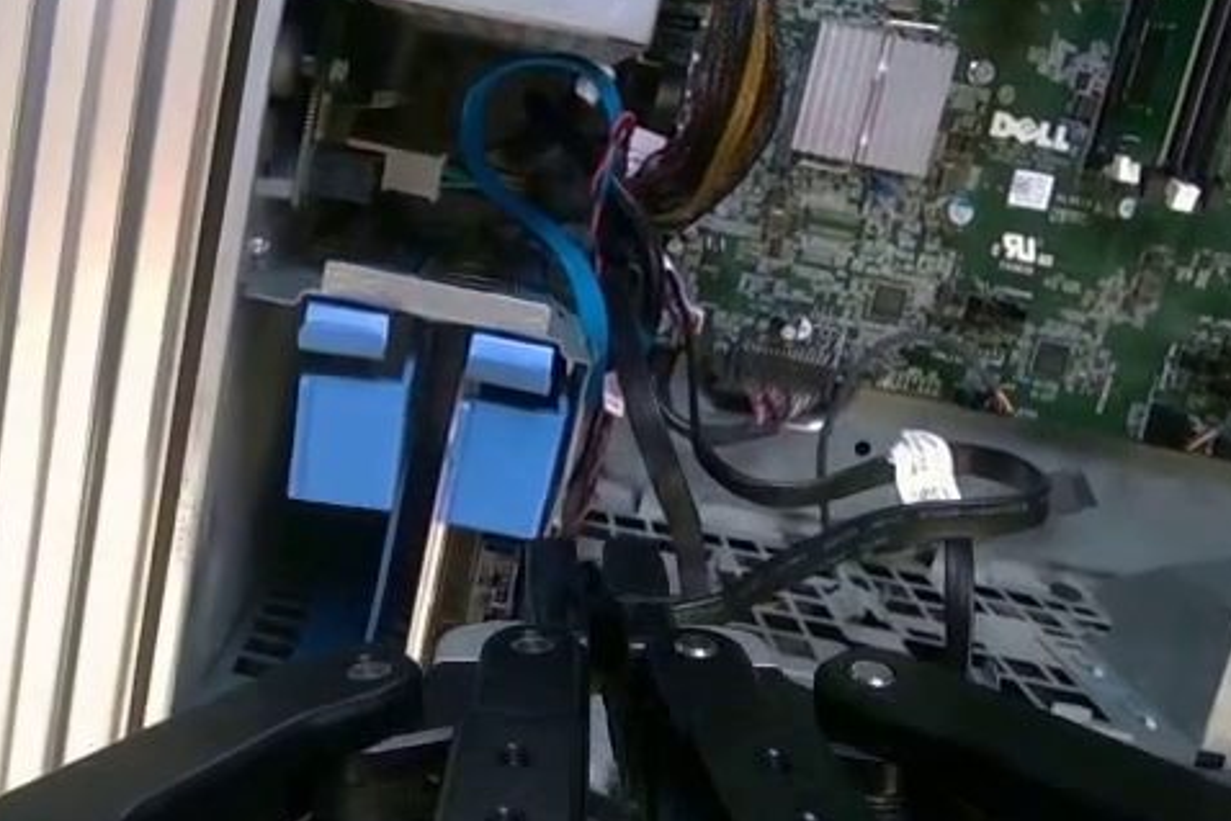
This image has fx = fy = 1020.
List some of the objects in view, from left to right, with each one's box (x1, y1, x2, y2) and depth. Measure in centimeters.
1. blue cable: [458, 54, 623, 396], 24.2 cm
2. black cable: [605, 273, 711, 600], 22.9 cm
3. black cable: [667, 445, 1051, 625], 19.7 cm
4. ribbed metal panel: [791, 23, 958, 178], 31.2 cm
5. black cable: [943, 538, 976, 677], 27.8 cm

